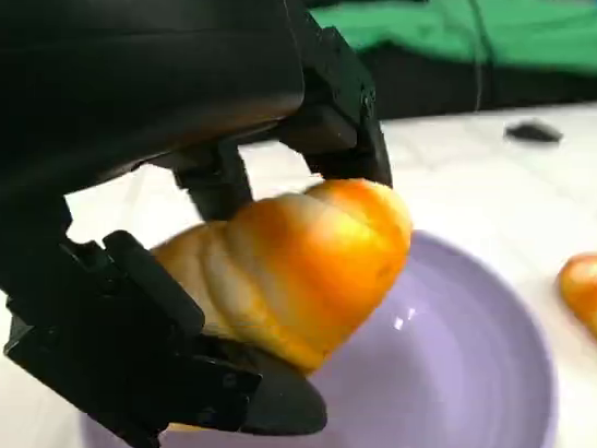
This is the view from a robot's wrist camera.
[request] Let me know the depth of the plate located at (469, 395). [centimeters]
[reply] 18.7 cm, roughly.
[request] Estimate how far from the lens the surface at (439, 261) is. [centimeters]
[reply] Maybe 24.3 cm.
[request] camera to the surface at (492, 325) distance pls
[centimeters]
[reply] Maybe 20.7 cm.
[request] What is the distance between the camera and the surface at (512, 205)? [centimeters]
[reply] It's about 32.9 cm away.
